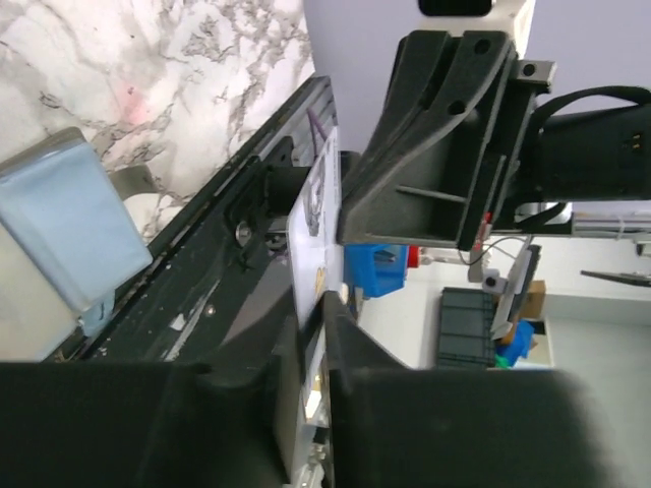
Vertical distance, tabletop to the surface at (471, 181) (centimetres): 24.9
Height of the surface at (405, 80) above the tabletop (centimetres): 21.7
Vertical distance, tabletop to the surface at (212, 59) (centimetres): 0.0
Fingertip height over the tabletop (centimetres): 19.3
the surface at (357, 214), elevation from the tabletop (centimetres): 20.8
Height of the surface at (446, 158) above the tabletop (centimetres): 23.7
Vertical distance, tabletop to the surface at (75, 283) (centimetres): 1.5
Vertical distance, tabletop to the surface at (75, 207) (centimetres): 2.2
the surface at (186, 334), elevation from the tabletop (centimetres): 0.0
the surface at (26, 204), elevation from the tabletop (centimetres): 1.5
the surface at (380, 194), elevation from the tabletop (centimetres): 21.4
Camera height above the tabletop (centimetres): 24.6
